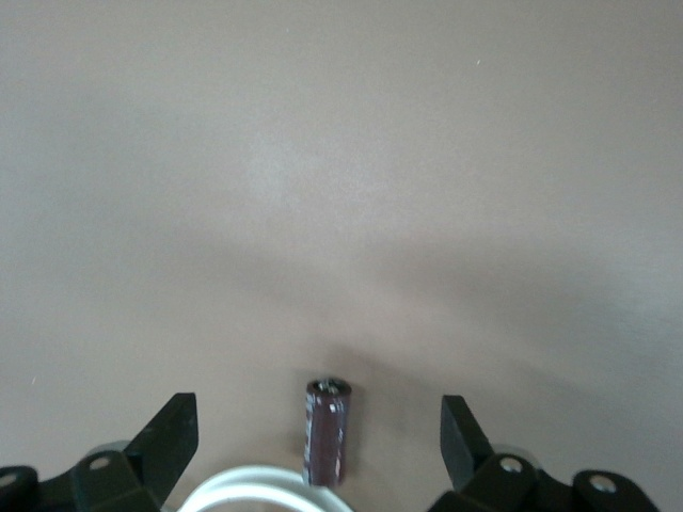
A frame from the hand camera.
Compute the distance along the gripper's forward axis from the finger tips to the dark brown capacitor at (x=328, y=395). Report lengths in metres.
around 0.092 m
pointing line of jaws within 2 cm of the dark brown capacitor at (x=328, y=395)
nope
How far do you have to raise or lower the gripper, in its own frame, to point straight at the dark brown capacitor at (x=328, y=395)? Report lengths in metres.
0.030 m down
